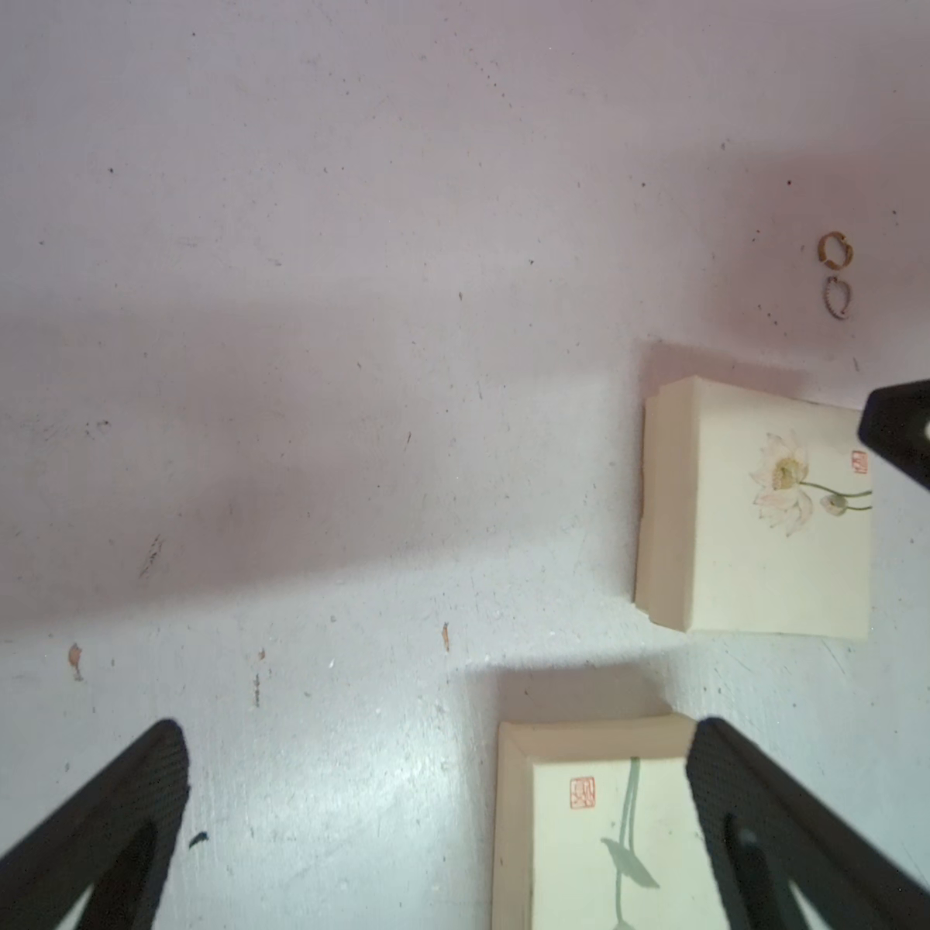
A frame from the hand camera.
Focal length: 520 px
Query: Could you work out how far sideways the hand has to go to line up with the cream lift-off lid box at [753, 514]? I need it in metres.
Result: 0.118 m to the right
Query: How far should I advance the hand so its fingertips are level with the cream lift-off lid box? I need it in metres.
Result: 0.101 m
